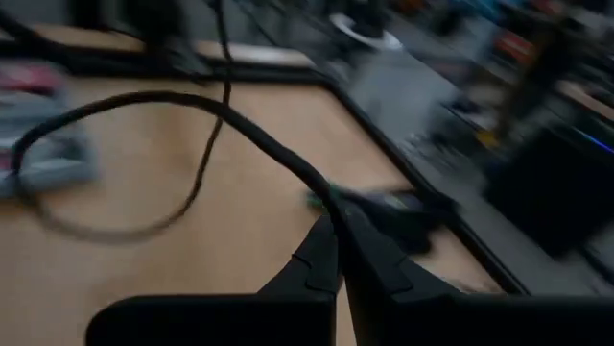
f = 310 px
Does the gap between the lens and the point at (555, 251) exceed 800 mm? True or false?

True.

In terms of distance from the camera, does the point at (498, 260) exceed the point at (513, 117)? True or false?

False.

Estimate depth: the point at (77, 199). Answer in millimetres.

342

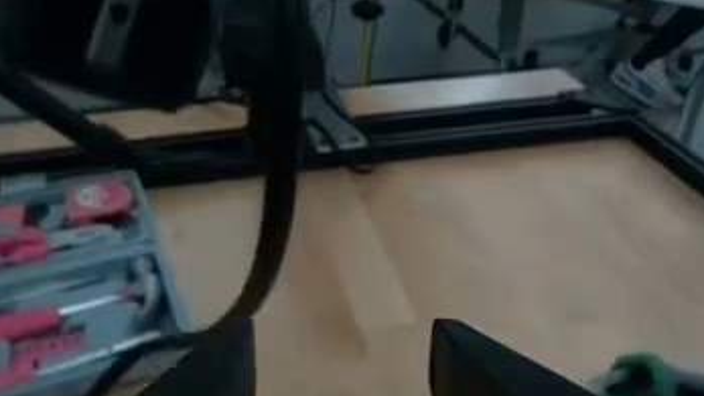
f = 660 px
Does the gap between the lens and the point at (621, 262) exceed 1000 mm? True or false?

False.

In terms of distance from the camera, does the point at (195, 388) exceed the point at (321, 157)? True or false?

False.

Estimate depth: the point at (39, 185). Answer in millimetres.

585

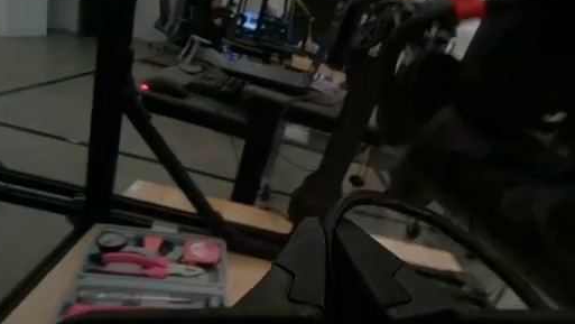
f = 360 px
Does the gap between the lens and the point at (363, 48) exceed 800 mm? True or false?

False.

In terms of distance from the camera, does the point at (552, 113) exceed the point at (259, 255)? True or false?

False.

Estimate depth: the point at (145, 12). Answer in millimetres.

4992

